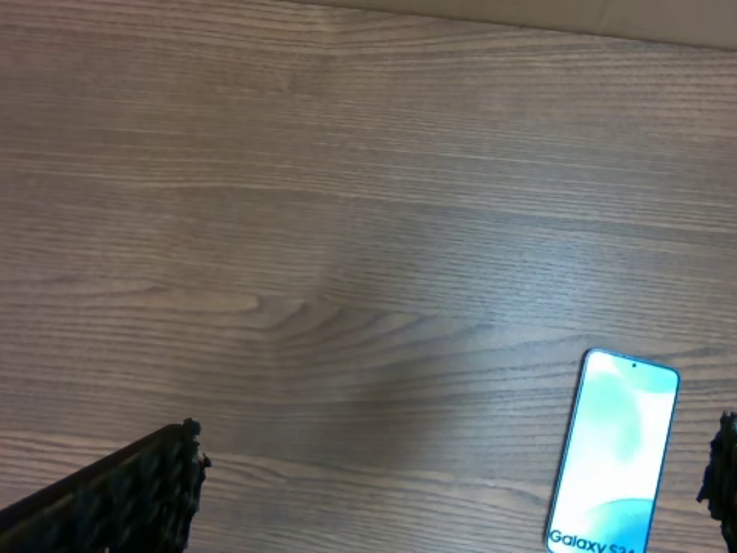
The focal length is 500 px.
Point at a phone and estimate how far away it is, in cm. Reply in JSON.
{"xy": [602, 507], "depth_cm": 37.5}
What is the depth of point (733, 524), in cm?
8.8
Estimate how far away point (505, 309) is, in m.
0.40
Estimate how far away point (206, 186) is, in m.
0.41
